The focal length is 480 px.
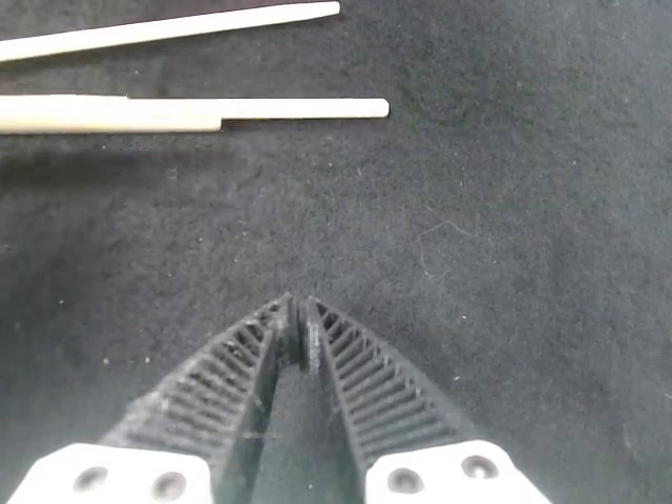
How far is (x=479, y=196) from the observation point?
18.0 centimetres

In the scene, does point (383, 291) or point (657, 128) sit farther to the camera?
point (657, 128)

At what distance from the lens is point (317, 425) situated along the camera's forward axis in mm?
148

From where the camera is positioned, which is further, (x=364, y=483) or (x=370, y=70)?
(x=370, y=70)

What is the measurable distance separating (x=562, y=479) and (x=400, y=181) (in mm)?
115

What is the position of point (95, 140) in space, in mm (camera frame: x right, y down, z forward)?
(-78, -35, 159)

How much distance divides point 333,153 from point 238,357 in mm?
92

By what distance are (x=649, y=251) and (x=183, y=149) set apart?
0.180 metres

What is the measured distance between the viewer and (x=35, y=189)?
0.500 feet

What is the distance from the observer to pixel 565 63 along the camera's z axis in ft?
0.661

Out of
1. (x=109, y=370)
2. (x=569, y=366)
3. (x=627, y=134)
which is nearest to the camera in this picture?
(x=109, y=370)

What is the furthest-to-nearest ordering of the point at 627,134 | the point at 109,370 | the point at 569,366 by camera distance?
the point at 627,134, the point at 569,366, the point at 109,370

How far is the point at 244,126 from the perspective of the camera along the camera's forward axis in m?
0.170

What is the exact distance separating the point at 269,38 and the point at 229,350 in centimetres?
12.5

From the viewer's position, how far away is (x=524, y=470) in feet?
0.520

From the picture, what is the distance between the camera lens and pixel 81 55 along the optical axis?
166 mm

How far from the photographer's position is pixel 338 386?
98 mm

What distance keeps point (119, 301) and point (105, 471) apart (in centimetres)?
8.3

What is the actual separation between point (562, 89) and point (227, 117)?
137 mm

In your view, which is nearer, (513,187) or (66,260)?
(66,260)

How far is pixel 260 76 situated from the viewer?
0.576ft

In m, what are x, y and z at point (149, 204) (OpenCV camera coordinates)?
(-0.060, -0.013, 0.158)

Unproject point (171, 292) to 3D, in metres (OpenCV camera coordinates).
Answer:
(-0.051, 0.015, 0.152)
